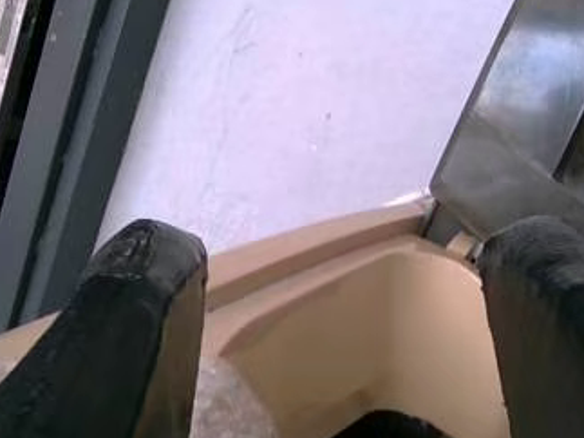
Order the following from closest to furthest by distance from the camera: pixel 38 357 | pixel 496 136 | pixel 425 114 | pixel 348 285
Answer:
pixel 38 357 < pixel 348 285 < pixel 496 136 < pixel 425 114

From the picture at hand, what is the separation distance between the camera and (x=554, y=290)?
7.8 cm

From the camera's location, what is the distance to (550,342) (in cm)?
7.8

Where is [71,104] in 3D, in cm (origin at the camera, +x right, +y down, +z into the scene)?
(-21.9, -11.5, 72.6)

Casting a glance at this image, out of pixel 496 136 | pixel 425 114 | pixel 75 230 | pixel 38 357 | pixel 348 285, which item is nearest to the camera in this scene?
pixel 38 357

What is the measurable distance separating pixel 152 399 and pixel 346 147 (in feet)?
1.96

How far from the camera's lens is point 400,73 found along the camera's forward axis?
624 millimetres

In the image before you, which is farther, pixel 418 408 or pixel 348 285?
pixel 418 408

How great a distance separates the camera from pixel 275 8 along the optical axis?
2.218 feet

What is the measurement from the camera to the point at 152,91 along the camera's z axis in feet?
2.46

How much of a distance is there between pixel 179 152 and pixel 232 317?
19.55 inches

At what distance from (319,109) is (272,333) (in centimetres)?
41.2

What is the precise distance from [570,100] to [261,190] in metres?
0.35

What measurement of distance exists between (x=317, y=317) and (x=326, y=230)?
4.8 centimetres

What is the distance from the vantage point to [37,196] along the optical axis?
2.462 ft

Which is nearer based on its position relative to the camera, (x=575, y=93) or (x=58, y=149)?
(x=575, y=93)

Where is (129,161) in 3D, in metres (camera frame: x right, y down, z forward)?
(-0.171, -0.061, 0.770)

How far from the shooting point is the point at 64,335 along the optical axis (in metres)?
0.07

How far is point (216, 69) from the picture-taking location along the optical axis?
712 millimetres

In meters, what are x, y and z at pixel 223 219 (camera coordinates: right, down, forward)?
(-0.067, 0.000, 0.722)

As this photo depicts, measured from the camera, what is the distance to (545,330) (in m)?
0.08

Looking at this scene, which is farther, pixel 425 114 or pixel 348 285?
pixel 425 114
